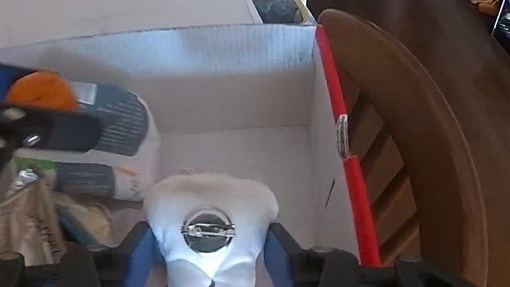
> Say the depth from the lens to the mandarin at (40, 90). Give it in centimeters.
~15.9 centimeters
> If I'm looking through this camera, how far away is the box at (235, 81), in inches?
~11.5 inches
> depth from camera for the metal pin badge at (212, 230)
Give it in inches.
~4.7 inches
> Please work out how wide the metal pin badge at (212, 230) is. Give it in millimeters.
~15 millimeters
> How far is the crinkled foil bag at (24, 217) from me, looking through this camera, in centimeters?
~20.1 centimeters
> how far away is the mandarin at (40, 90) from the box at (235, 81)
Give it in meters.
~0.162 meters
